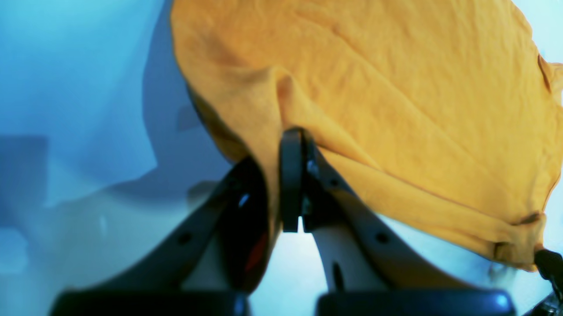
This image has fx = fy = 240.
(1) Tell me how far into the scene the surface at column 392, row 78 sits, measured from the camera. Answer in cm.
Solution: Around 20.6 cm
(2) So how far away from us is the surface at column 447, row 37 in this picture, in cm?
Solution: Around 22.6 cm
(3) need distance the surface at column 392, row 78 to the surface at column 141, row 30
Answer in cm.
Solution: Around 18.7 cm
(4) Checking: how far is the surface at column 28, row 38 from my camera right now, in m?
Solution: Around 0.106 m
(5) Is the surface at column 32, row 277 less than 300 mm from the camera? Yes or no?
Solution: Yes
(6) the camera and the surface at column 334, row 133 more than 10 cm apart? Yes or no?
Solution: Yes
